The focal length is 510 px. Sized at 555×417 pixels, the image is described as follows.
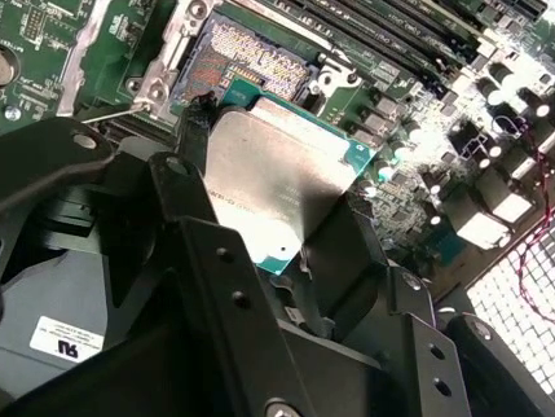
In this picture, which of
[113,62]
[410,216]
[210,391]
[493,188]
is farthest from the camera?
[410,216]

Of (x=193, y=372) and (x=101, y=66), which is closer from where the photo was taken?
(x=193, y=372)

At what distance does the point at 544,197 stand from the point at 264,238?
0.186 metres

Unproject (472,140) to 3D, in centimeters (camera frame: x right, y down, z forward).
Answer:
(10.0, -3.5, 27.2)

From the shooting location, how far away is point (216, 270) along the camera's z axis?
83 mm

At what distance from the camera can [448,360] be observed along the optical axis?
9.8cm

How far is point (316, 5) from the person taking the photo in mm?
234

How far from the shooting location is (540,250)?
26.8 cm

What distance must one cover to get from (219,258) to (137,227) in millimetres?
27

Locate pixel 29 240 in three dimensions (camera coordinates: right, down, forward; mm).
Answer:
(-51, 7, 101)

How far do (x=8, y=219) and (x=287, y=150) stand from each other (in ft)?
0.268

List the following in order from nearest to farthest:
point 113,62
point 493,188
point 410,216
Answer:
1. point 113,62
2. point 493,188
3. point 410,216

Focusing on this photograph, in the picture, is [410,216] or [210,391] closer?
[210,391]

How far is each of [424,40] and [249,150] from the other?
0.144 m

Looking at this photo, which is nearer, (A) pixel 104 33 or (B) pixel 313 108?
(A) pixel 104 33

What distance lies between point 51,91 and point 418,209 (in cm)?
21.6

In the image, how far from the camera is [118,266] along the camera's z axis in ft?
0.352

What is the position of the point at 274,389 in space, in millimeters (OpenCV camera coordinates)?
(0, 24, 67)

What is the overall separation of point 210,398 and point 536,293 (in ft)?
0.768

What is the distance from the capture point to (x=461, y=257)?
308 mm

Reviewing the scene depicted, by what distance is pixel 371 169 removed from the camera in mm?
290

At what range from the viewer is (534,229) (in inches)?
10.81

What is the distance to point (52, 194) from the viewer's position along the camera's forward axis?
94mm
